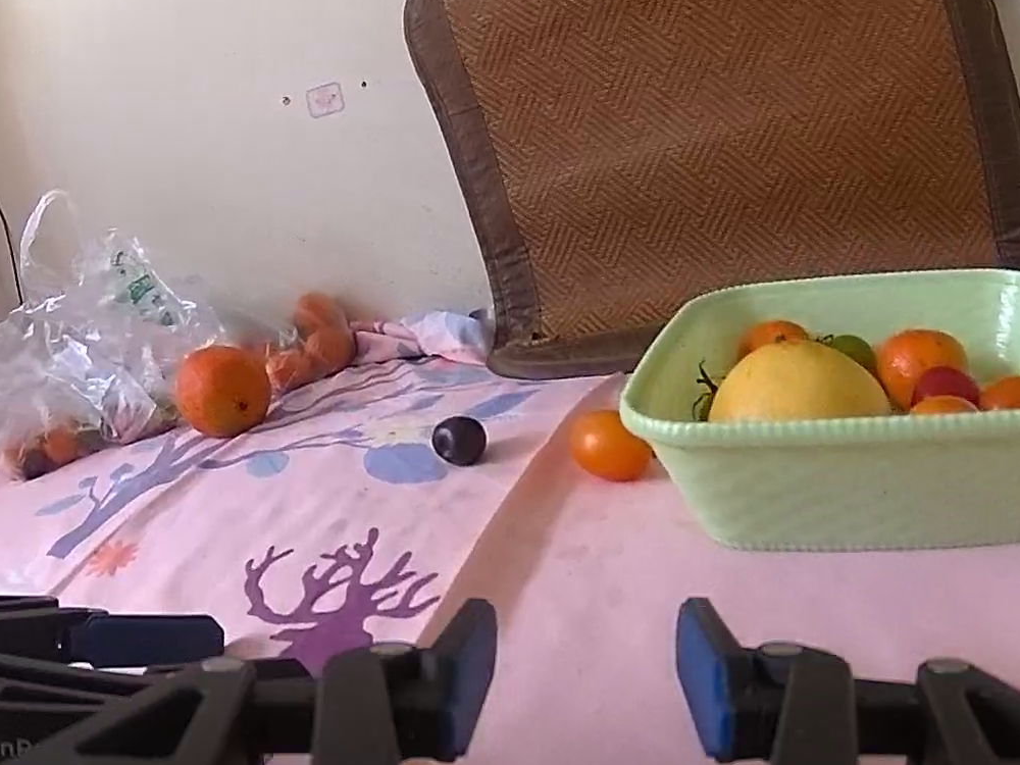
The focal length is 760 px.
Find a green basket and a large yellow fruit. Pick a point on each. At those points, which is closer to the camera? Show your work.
Green basket: pixel (970, 478), depth ≈ 20.4 cm
Large yellow fruit: pixel (783, 383), depth ≈ 23.1 cm
Depths: 20.4 < 23.1
Closer: green basket
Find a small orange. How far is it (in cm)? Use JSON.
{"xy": [1016, 392], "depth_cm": 24.9}
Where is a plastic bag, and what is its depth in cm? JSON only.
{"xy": [69, 377], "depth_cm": 53.2}
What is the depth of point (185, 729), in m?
0.075
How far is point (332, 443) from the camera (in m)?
0.428
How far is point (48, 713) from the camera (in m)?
0.126
